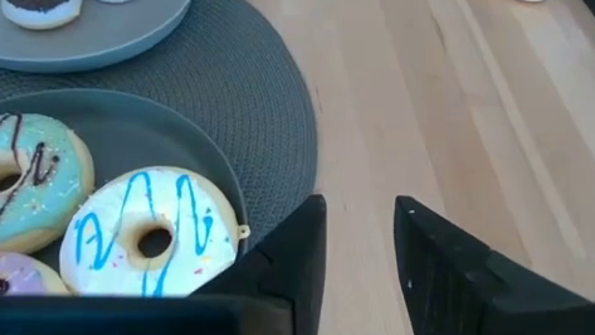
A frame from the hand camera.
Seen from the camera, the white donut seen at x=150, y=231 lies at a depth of 8.6 in.
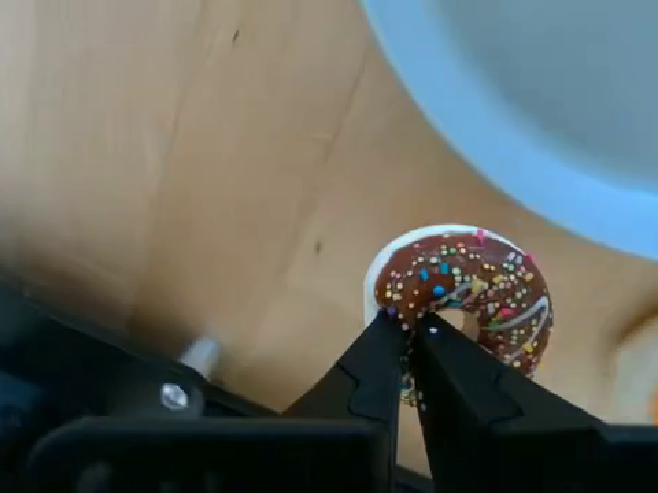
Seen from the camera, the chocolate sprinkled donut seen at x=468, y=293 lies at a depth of 3.9 in.
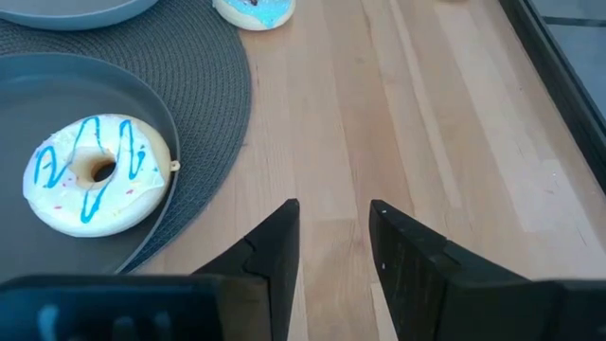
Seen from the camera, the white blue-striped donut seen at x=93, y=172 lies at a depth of 7.9 in.
